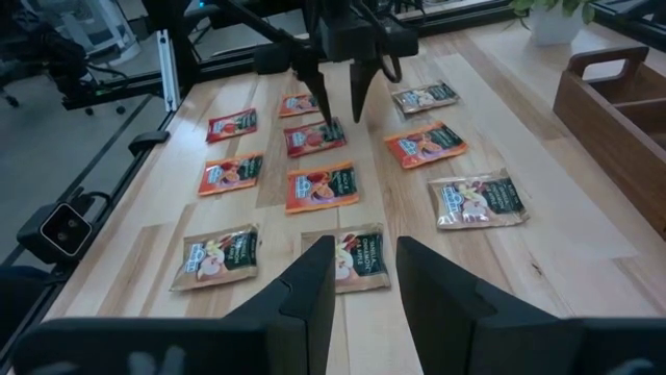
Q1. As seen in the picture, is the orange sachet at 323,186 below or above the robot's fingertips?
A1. above

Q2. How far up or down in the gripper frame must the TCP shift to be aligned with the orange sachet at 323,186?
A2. down: 69 mm

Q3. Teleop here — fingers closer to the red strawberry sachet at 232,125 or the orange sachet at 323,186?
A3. orange sachet

